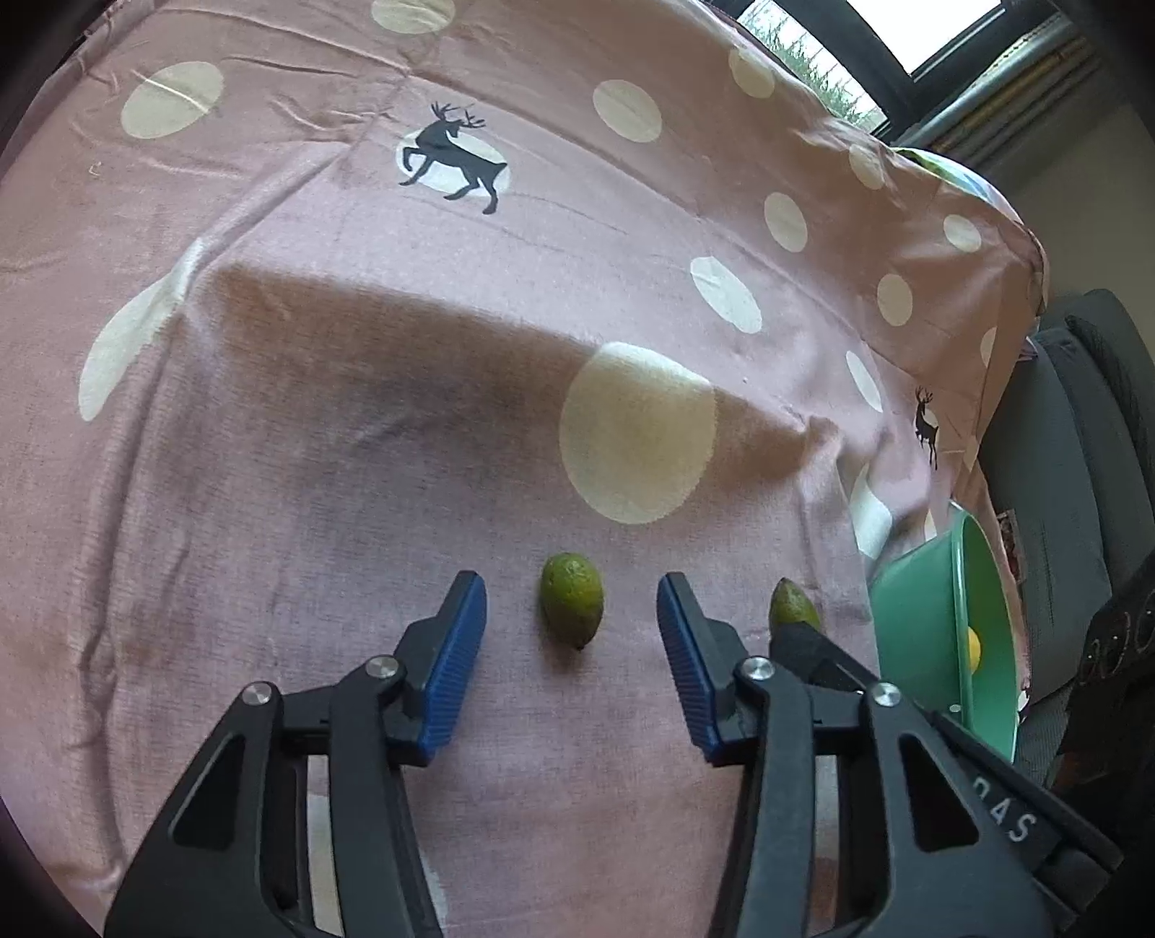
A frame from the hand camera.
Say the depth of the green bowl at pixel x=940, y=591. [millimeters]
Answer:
148 mm
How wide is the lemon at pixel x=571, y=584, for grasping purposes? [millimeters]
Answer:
19 mm
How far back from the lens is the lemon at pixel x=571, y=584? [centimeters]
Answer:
12.6 cm
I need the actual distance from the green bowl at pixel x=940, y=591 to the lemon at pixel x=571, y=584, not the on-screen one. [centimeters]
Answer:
17.1 cm
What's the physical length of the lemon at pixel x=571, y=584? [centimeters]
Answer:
2.8 cm
